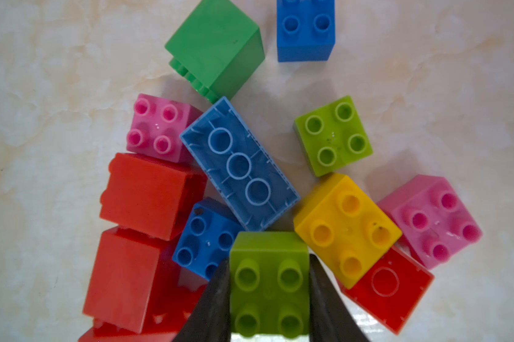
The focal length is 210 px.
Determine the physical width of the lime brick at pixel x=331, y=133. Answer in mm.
The lime brick at pixel x=331, y=133: about 32 millimetres.
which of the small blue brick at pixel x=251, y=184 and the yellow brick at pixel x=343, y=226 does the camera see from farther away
The small blue brick, I'd say.
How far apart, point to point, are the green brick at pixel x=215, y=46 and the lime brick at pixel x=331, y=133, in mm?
I'd say 71 millimetres.
